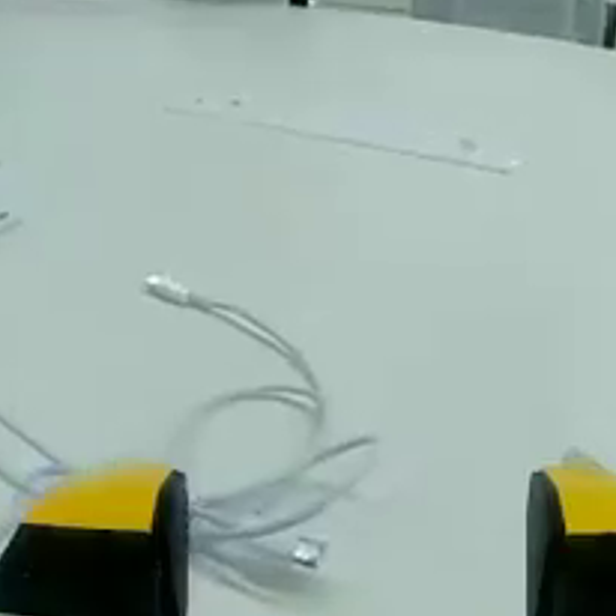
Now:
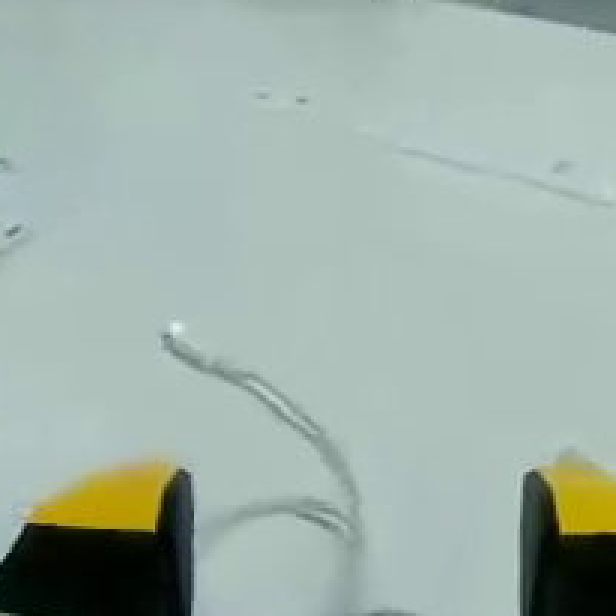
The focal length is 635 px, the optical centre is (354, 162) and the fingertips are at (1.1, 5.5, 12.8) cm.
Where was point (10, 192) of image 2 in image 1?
out of view
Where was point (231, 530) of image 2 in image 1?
[217, 411]
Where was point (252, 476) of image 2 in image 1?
[229, 375]
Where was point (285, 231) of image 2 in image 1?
[235, 205]
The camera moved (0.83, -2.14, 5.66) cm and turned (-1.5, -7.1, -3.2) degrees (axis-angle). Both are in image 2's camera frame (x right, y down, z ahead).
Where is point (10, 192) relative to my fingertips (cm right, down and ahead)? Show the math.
In image 1: out of view, so can't triangulate
Depth by eye ≈ 26.1 cm
Right of the camera ≈ -15.8 cm
Down from the camera ≈ 1.4 cm
From the fingertips = (right, down, depth) − fingertips = (-15.8, 1.4, 26.1) − (1.1, 5.5, 12.8) = (-16.9, -4.1, 13.3) cm
Between the fingers? no
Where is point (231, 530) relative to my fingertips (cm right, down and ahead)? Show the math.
In image 1: (217, 411)
Lens distortion: too large to triangulate
Depth by eye ≈ 14.8 cm
Right of the camera ≈ -3.3 cm
Down from the camera ≈ 9.9 cm
From the fingertips = (right, down, depth) − fingertips = (-3.3, 9.9, 14.8) − (1.1, 5.5, 12.8) = (-4.4, 4.4, 2.0) cm
Between the fingers? no
